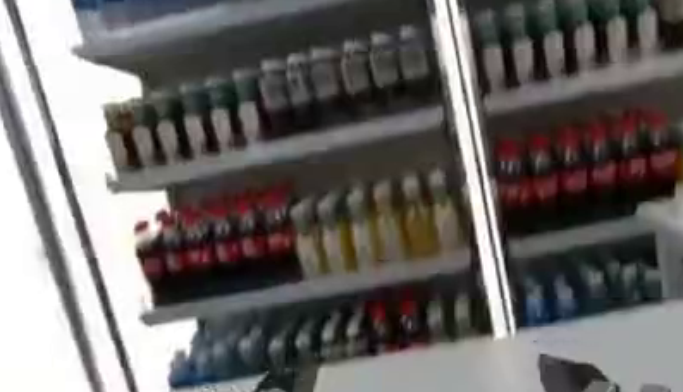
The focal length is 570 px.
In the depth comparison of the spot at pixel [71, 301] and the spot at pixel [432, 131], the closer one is the spot at pixel [432, 131].
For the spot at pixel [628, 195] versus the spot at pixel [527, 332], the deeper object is the spot at pixel [628, 195].
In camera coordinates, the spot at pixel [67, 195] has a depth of 1.5 m.
